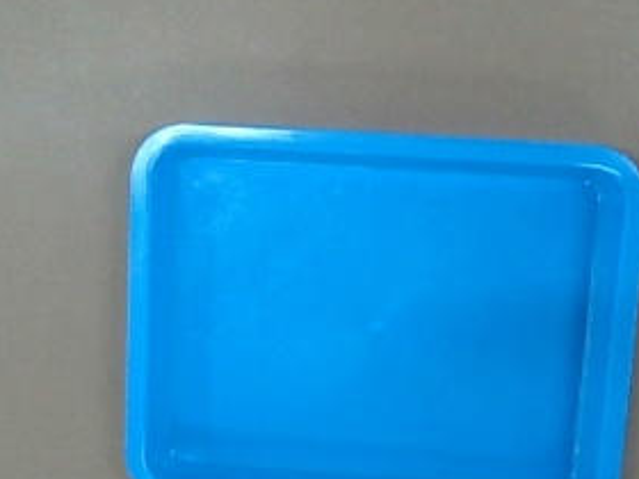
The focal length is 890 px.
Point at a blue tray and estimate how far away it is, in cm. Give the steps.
Position in the image: (384, 322)
Edges: (129, 318), (633, 344)
Size in pixels = sqrt((633 - 129)^2 + (344 - 318)^2) = 505 px
Actual size ≈ 33.4 cm
Distance = focal length * actual size / size in pixels = 890 * 33.4 / 505 = 58.9 cm
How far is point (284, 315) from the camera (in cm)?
61.7
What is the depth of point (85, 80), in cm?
60.5
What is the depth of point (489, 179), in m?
0.595
